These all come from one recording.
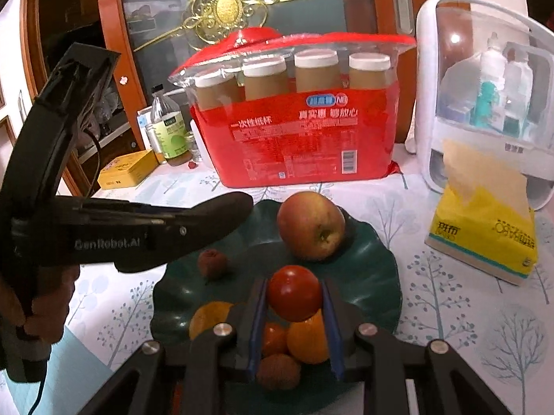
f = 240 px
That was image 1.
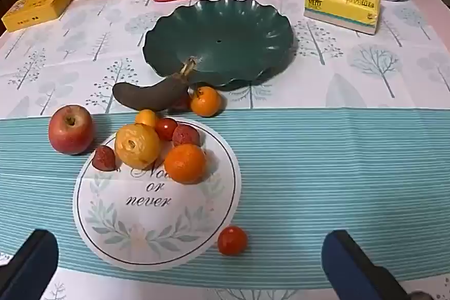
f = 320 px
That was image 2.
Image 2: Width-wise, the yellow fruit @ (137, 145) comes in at 5 cm.
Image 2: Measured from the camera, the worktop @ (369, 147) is 34 cm away.
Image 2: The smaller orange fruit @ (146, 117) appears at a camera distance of 40 cm.
